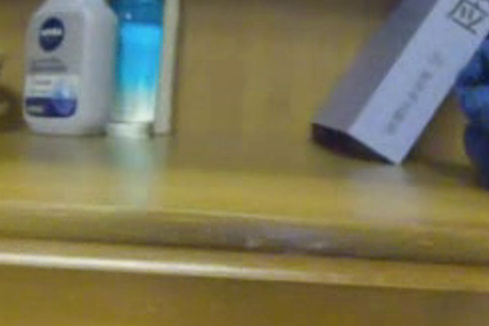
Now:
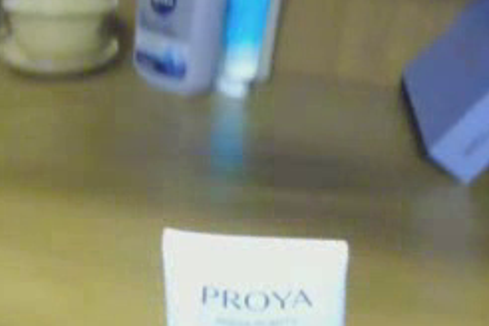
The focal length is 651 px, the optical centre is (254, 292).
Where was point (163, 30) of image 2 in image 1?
[52, 67]
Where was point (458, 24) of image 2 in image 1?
[360, 55]
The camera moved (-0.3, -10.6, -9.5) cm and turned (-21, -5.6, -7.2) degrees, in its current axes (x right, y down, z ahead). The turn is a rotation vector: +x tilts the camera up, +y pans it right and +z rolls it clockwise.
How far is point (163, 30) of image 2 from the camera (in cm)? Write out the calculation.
Match in image 1: (52, 67)
Lens distortion: too large to triangulate
Depth by eye ≈ 39.6 cm
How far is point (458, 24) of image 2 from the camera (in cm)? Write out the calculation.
Match in image 1: (360, 55)
Lens distortion: too large to triangulate
Depth by eye ≈ 44.5 cm
